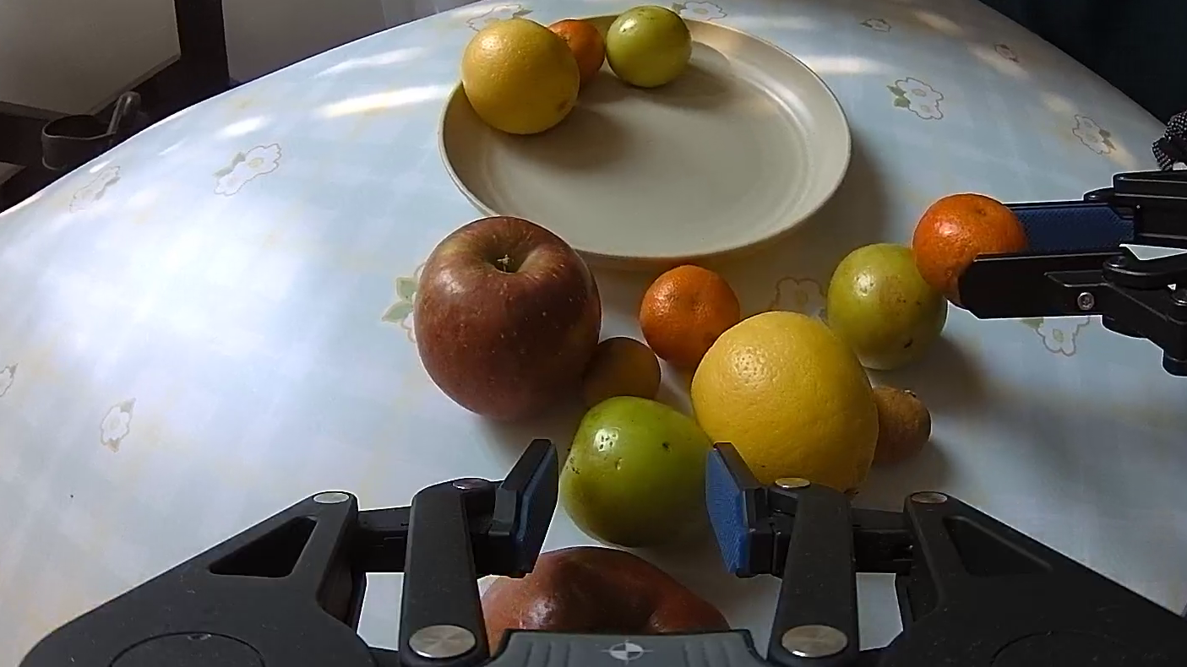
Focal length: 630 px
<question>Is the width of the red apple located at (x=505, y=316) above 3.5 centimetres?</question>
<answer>yes</answer>
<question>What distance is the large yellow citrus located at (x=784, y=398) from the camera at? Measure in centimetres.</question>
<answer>approx. 17.5 centimetres</answer>
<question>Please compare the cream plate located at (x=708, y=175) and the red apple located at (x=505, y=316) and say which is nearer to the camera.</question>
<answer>the red apple</answer>
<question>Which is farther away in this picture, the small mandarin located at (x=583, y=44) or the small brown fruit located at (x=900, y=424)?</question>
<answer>the small mandarin</answer>
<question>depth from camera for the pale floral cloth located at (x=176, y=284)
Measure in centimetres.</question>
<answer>approx. 25.7 centimetres</answer>
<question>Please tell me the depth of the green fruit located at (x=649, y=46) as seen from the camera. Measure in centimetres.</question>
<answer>approx. 31.8 centimetres</answer>
